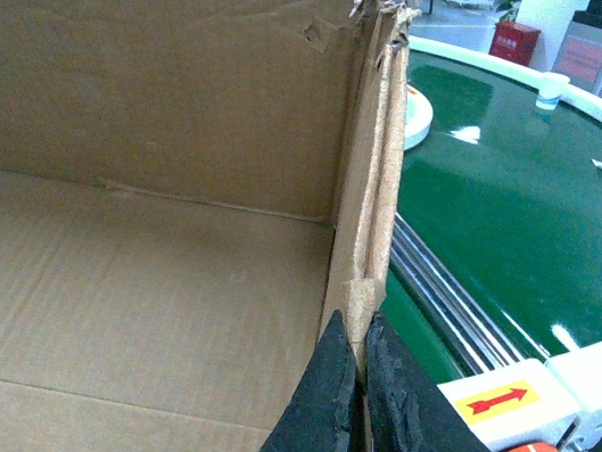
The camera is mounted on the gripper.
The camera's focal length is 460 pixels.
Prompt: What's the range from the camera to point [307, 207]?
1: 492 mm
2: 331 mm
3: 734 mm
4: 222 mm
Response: 2

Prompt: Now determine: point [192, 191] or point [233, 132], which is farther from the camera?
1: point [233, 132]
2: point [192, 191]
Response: 2

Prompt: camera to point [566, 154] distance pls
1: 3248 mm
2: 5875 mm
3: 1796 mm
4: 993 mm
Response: 4

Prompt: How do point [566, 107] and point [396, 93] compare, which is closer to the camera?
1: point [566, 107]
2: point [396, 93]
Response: 2

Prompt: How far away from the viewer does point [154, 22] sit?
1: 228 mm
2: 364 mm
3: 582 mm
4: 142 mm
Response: 1

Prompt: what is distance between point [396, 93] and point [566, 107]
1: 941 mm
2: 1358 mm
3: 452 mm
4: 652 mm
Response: 2

